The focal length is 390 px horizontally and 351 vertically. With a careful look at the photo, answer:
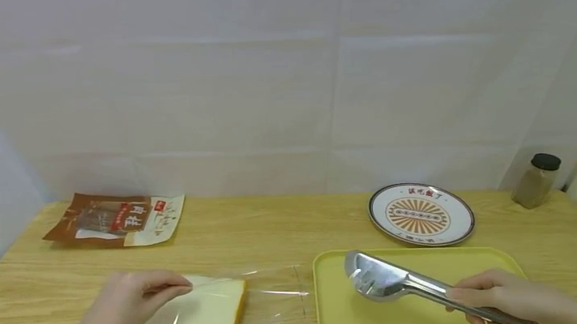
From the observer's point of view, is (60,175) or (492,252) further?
(60,175)

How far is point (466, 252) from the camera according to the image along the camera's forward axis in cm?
57.5

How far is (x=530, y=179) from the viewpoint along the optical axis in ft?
2.20

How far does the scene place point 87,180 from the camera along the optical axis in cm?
68.5

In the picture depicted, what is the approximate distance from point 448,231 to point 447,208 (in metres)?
0.07

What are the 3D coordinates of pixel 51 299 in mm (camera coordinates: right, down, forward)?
(-317, 205, 511)

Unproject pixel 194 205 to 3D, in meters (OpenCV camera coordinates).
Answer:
(-0.169, 0.088, 0.696)

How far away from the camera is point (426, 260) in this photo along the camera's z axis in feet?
1.80

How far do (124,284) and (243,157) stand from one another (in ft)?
1.07

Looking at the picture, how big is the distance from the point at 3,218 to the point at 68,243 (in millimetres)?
105

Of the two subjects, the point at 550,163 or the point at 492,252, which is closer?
the point at 492,252

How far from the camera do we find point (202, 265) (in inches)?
22.09

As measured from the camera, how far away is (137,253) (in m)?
0.59

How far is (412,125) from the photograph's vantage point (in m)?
0.63

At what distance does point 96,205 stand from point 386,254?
50.0 centimetres

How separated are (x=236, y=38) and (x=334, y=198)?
1.130ft

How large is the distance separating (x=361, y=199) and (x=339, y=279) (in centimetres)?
20.3

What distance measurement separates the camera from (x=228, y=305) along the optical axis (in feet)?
1.55

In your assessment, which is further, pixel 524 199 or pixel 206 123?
pixel 524 199

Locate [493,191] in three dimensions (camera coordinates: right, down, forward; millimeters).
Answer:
(391, 62, 724)

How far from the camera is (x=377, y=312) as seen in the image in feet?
1.60
